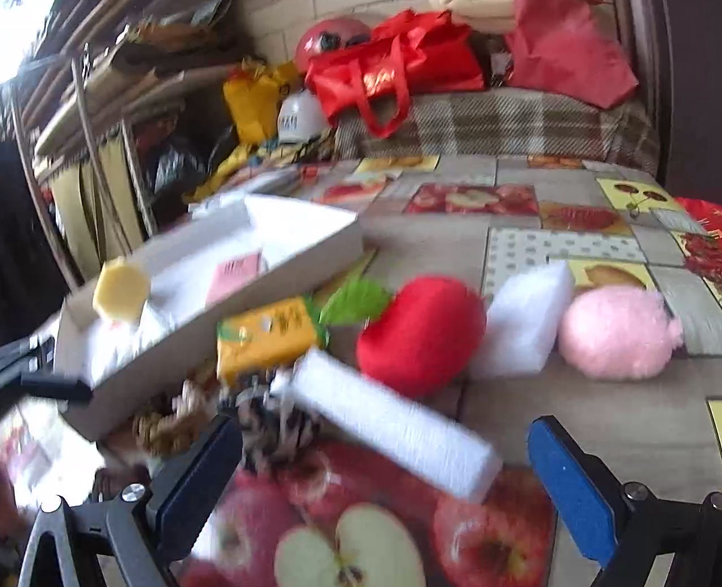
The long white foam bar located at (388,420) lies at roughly 125 millimeters from the camera.
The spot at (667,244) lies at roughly 251 millimeters from the camera.
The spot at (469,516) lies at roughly 120 millimeters from the camera.
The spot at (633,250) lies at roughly 256 millimeters from the camera.
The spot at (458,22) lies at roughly 612 millimeters from the camera.
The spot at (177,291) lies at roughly 351 millimeters from the camera.
